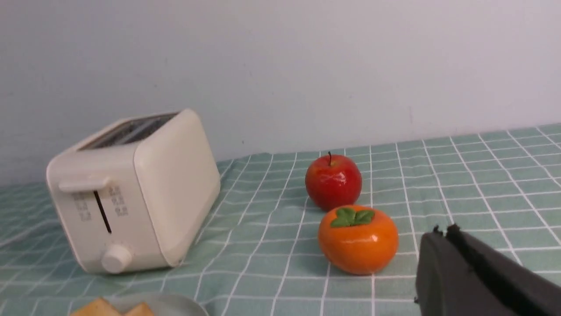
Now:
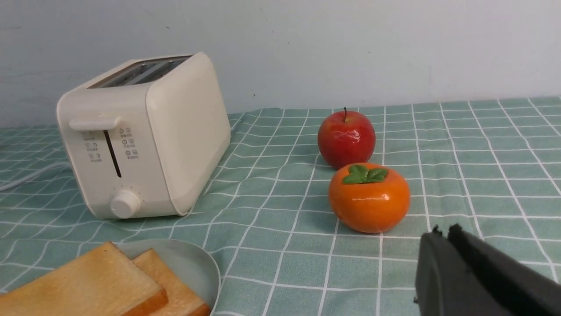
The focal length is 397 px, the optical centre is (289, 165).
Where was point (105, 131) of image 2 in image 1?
[94, 191]
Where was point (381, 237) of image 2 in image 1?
[373, 278]
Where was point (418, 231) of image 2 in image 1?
[409, 269]
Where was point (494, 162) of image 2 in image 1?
[479, 196]
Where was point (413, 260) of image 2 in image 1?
[406, 299]
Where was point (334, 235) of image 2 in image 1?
[326, 278]
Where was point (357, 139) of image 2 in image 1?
[344, 182]
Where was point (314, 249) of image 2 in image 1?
[306, 295]
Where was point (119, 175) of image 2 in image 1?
[109, 231]
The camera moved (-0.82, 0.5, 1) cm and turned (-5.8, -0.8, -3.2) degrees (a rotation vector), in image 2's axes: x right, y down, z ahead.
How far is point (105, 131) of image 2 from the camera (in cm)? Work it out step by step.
In image 1: (94, 191)
Lens distortion: small
Corrected for the turn = (94, 191) rotated by (5.8, 0.8, 3.2) degrees = (101, 140)
Shift in y = 140 - 131 = 9 px, too small to triangulate
Estimated depth ~ 43.2 cm
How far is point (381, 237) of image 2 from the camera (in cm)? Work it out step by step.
In image 1: (373, 278)
Lens distortion: small
Corrected for the turn = (373, 278) rotated by (5.8, 0.8, 3.2) degrees = (372, 240)
Shift in x = 372 - 381 = -9 px, too small to triangulate
Estimated depth ~ 41.2 cm
